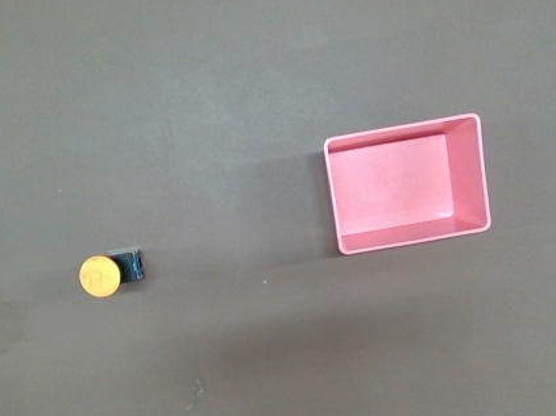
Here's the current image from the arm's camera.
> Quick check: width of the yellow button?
~3.8 centimeters.
